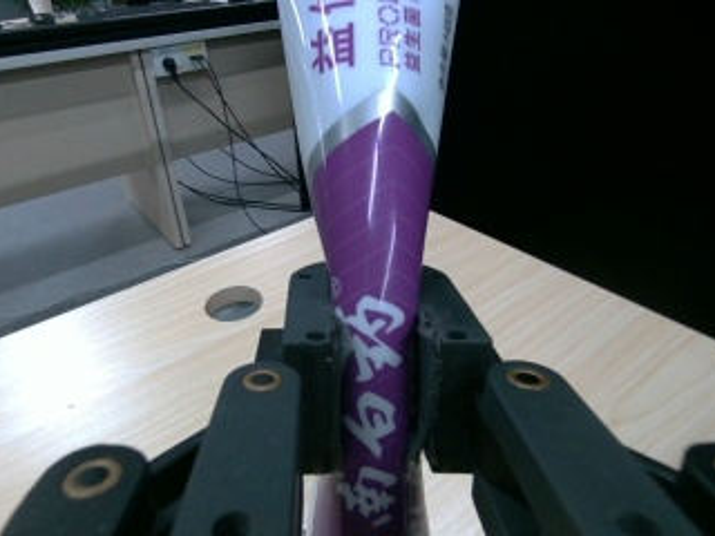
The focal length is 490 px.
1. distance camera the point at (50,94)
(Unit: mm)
1179
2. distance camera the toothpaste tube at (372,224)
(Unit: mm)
84
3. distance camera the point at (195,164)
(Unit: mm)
1938
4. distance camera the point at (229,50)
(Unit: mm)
1398
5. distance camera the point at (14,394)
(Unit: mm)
326
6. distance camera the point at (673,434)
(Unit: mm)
303
